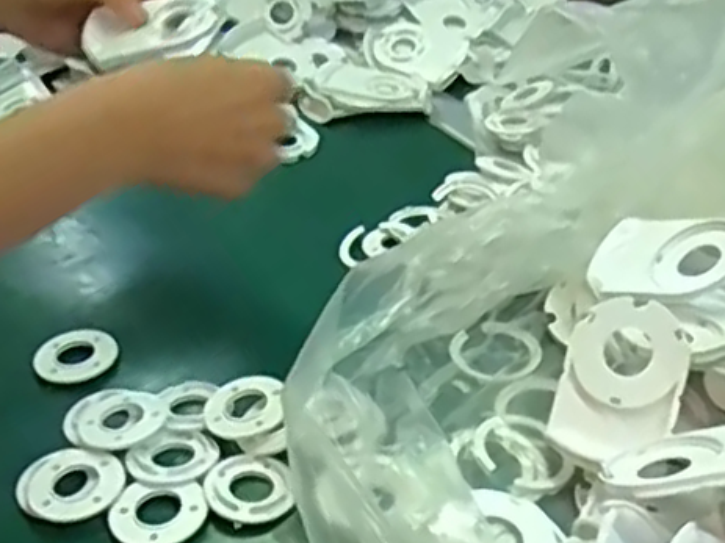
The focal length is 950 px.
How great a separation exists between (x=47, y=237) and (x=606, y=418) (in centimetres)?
39.4

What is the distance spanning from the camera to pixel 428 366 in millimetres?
537

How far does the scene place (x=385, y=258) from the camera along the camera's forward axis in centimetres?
49.7

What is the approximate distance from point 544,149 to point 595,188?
10.8 cm

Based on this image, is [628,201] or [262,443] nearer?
[262,443]

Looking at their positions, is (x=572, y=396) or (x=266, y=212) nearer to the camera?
(x=572, y=396)

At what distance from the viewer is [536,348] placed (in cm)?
54.0

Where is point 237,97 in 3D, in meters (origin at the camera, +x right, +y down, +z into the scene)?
(-0.062, -0.086, 0.478)

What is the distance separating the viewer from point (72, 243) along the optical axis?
65.7 cm

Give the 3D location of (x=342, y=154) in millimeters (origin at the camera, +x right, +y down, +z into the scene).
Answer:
(-16, -97, 795)

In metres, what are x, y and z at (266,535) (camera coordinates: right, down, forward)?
(-0.044, 0.122, 0.435)

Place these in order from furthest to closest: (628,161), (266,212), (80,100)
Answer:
(266,212), (628,161), (80,100)

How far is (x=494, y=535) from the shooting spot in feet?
1.356

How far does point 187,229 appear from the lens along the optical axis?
2.410 feet

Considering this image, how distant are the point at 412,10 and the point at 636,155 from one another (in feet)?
1.314

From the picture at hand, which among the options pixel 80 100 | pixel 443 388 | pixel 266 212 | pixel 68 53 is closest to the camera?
pixel 80 100

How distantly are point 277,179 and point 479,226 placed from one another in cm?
27.2

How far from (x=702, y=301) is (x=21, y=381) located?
1.211ft

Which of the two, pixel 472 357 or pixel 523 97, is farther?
pixel 523 97

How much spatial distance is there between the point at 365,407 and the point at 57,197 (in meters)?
0.184

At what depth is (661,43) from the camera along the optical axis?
0.650 metres

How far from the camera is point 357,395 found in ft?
1.629

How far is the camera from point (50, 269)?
63.6cm
